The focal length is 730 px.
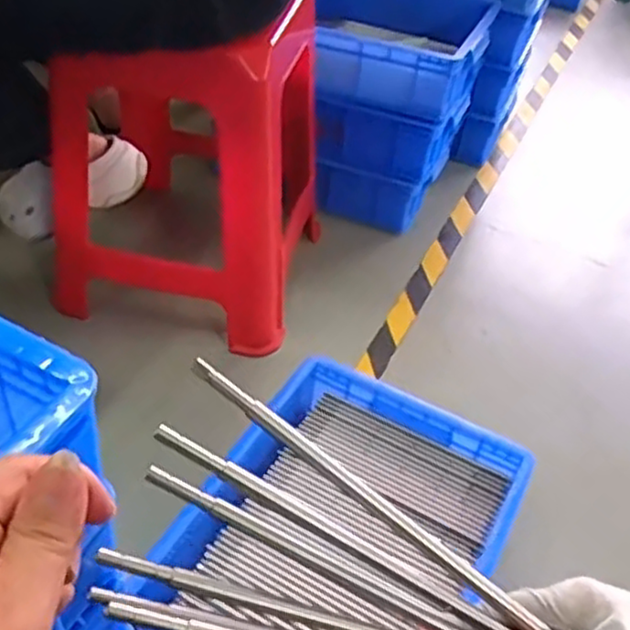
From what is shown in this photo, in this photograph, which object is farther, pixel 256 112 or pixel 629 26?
pixel 629 26

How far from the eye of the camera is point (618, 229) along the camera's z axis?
53.32 inches

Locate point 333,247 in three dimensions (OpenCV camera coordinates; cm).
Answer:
(3.1, -11.7, 127.8)

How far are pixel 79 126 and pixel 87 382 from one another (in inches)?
25.94

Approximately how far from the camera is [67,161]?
94.2 cm

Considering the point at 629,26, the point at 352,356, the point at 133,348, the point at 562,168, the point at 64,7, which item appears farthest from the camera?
the point at 629,26

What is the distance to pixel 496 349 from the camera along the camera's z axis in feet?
3.686

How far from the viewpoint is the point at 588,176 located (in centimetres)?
153.4

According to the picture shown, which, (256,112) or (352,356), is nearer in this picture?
(256,112)

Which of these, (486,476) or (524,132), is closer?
(486,476)

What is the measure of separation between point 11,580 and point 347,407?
27.54 inches

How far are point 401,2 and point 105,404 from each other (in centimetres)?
88.3

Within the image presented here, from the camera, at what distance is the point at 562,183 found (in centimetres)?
152.0

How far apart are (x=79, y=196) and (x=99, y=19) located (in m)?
0.231

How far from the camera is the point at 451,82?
1.135 metres

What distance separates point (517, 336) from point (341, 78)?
19.20 inches

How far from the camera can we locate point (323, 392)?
931mm

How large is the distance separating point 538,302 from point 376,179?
1.108 ft

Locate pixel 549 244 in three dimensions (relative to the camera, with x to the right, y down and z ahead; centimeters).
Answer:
(42.1, -12.5, 133.1)

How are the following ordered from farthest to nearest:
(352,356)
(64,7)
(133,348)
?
(352,356)
(133,348)
(64,7)

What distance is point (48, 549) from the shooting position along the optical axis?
0.791ft

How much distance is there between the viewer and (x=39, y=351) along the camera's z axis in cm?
35.3

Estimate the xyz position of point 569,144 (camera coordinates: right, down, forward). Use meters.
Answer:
(0.561, -0.375, 1.652)
